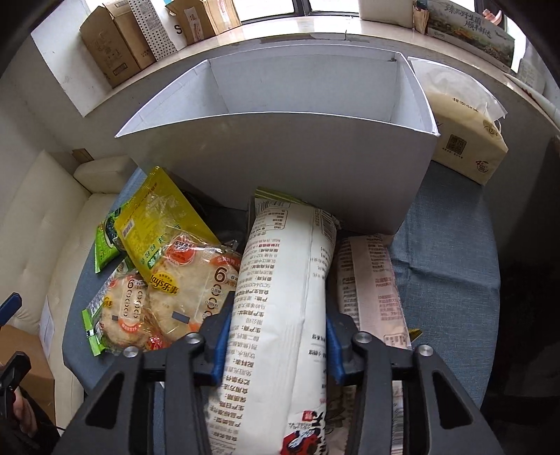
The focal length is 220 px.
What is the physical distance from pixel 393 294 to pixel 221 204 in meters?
0.190

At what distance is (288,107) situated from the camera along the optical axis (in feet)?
0.958

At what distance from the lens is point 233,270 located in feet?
0.487

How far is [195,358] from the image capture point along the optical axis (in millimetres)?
70

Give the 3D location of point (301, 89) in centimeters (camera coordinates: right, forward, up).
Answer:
(3.8, 25.6, 22.3)

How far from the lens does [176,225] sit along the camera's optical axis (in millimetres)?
174

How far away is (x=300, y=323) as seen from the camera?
9.0cm

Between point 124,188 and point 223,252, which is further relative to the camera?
point 124,188

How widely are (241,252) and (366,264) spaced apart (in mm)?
119

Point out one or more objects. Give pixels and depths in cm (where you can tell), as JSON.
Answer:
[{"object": "long white snack bag", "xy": [283, 315], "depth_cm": 9.2}, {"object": "pale pink packet", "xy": [371, 287], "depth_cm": 12.4}, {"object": "tissue pack", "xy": [462, 140]}]

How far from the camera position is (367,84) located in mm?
209

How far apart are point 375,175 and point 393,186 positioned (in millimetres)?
16

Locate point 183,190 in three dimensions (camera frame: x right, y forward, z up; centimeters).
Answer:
(-10.8, 23.0, 6.1)

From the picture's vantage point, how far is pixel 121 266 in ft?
0.717

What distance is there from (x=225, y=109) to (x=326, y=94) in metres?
0.179

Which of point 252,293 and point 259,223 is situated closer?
point 252,293

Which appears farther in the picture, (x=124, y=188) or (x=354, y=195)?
(x=124, y=188)

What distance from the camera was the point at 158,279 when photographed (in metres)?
0.137
